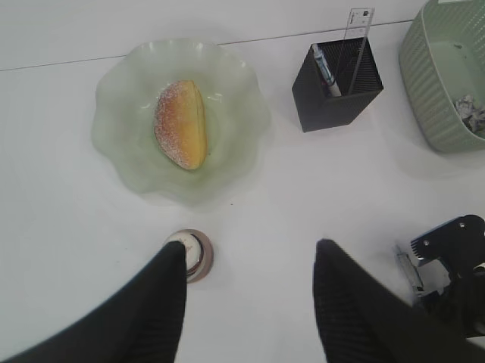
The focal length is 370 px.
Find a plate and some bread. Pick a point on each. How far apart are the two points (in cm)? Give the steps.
Plate: at (129, 91), depth ≈ 49.0 cm
Bread: at (179, 128), depth ≈ 44.9 cm
Offset in the image plane ≈ 8.9 cm
Depth offset = 49.0 - 44.9 = 4.1 cm
Distance = √(offset in the image plane² + depth offset²) = √(8.9² + 4.1²) = 9.8 cm
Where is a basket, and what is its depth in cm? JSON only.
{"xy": [442, 53], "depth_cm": 58.2}
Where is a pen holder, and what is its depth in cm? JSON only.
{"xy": [320, 110], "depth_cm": 45.5}
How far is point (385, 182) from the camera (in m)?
0.518
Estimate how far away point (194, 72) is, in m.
0.514
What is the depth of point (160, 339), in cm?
9.0
